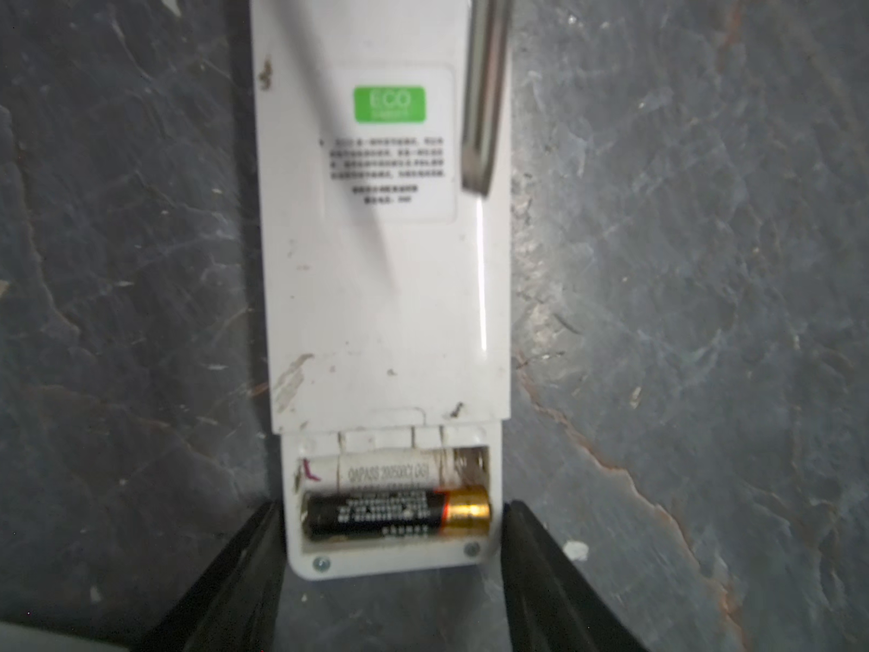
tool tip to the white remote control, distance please About 2.3 inches straight-line.
